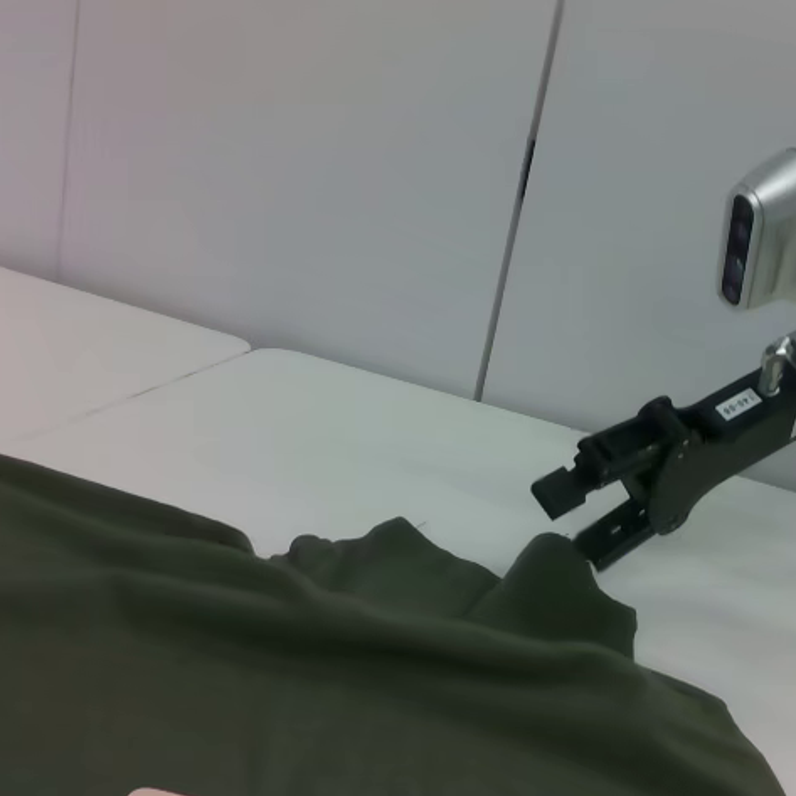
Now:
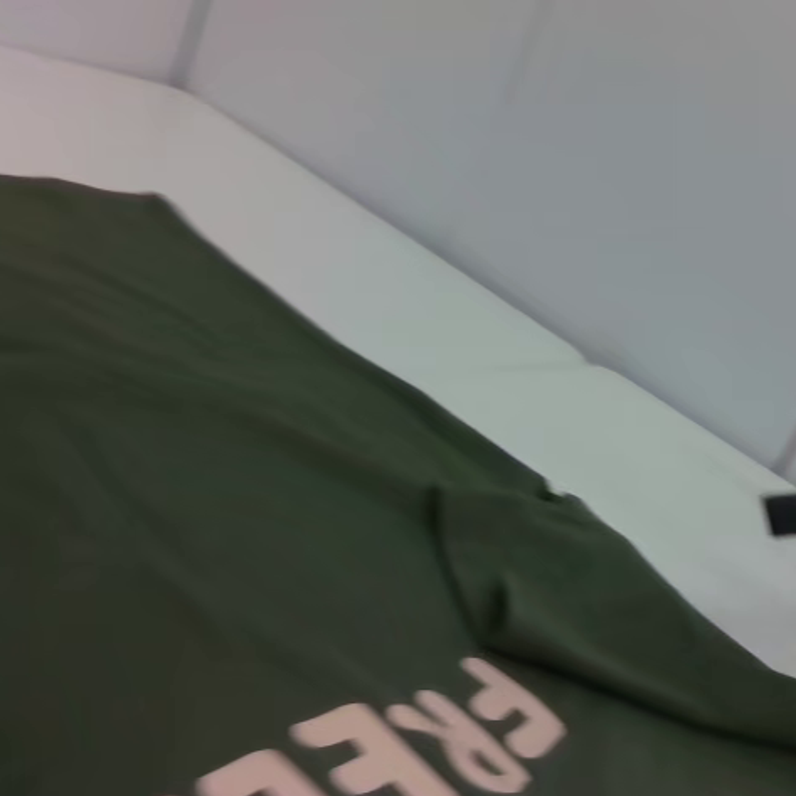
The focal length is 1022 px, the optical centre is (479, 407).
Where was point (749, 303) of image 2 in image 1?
[396, 238]
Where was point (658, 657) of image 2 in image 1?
[375, 674]
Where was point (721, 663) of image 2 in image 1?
[444, 653]
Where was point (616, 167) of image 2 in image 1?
[211, 132]
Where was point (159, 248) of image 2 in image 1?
out of view
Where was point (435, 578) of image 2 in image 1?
[79, 696]
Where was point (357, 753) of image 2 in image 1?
out of view
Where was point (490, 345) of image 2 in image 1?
[131, 368]
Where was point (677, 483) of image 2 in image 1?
[374, 452]
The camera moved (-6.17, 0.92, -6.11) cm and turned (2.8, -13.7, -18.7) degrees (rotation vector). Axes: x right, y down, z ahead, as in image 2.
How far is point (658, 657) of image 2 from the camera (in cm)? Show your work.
Same point in image 1: (375, 674)
Lens distortion: small
With the camera's turn undone = (375, 674) rotated by (-2.8, 13.7, 18.7) degrees = (527, 717)
Parallax in x = 527 - 658 = -131 px
Pixels from centre = 527 - 479 = 48 px
Depth = (focal length * move right - pixels from centre * move ahead) / parallax = (1022 * (-6.17) - 48 * (-6.11)) / (-131) = (-6305.74 - (-293.28)) / (-131) = -6012.46 / (-131) = 45.9 cm
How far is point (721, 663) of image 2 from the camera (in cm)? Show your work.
Same point in image 1: (444, 653)
Lens distortion: small
With the camera's turn undone = (444, 653) rotated by (-2.8, 13.7, 18.7) degrees = (600, 724)
Parallax in x = 600 - 721 = -121 px
Pixels from centre = 600 - 479 = 121 px
Depth = (focal length * move right - pixels from centre * move ahead) / parallax = (1022 * (-6.17) - 121 * (-6.11)) / (-121) = (-6305.74 - (-739.31)) / (-121) = -5566.43 / (-121) = 46.0 cm
